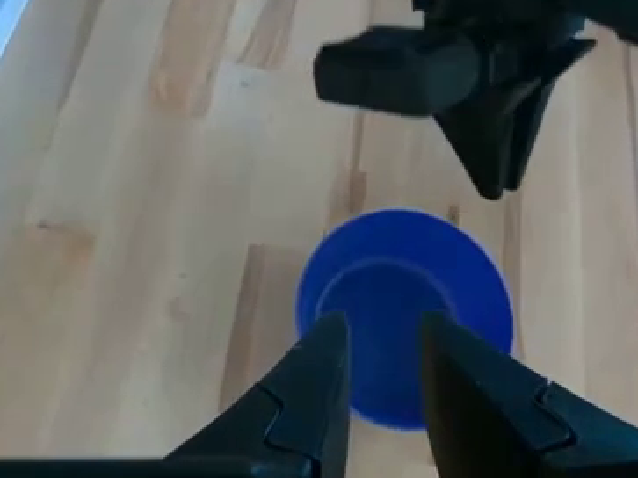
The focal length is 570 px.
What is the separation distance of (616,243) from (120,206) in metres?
0.327

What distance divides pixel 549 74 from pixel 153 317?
0.240m

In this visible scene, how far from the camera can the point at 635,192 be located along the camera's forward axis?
40.4cm

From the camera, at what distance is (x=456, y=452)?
83 mm

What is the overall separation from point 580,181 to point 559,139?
0.035 metres

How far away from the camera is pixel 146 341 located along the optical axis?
320mm

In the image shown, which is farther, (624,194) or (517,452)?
(624,194)

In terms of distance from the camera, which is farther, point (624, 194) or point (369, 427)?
point (624, 194)

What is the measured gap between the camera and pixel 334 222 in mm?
362

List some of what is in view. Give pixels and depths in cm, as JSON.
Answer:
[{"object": "bowl", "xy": [401, 311], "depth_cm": 34.6}]

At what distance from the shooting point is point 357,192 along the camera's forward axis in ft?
1.220

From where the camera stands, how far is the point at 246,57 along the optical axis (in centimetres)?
39.8

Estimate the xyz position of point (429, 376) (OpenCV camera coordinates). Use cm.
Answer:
(1.9, 2.3, 9.5)

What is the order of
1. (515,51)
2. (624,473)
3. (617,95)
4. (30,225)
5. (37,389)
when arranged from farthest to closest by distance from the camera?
1. (617,95)
2. (30,225)
3. (37,389)
4. (515,51)
5. (624,473)

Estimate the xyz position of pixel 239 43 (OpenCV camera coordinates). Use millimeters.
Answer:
(-55, -136, 401)

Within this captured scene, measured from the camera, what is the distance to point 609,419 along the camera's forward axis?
0.064 metres

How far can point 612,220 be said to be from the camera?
1.287ft

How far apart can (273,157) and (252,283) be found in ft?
0.283
